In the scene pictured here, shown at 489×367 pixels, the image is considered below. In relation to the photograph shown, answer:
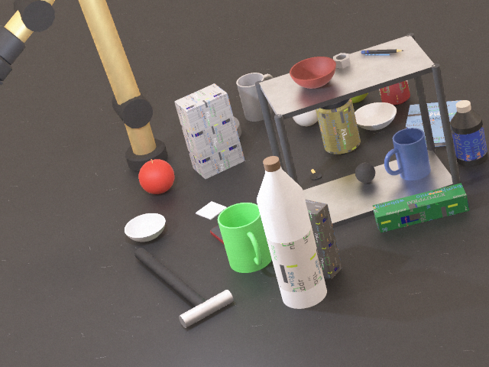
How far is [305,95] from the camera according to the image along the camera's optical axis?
310.4 cm

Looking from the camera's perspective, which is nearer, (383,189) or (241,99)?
(383,189)

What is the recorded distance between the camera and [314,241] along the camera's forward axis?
116.88 inches

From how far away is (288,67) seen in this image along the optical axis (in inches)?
151.50

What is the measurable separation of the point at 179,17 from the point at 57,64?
0.356m

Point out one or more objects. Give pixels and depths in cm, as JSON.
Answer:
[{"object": "hammer", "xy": [185, 290], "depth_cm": 310.1}]

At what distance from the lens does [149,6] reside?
433.3 cm

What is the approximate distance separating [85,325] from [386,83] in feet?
2.502

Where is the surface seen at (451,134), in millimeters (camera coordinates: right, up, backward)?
(419, 98, -3170)

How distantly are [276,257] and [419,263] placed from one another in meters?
0.294

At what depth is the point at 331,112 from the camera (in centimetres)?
338.6

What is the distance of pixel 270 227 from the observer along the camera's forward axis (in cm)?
291.9

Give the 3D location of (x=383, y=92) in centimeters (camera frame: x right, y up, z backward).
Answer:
(31.5, 20.6, -356.6)

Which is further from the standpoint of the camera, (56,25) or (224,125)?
(56,25)

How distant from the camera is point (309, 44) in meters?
3.927

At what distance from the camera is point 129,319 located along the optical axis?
310.2 cm

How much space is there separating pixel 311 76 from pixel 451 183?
0.370 meters
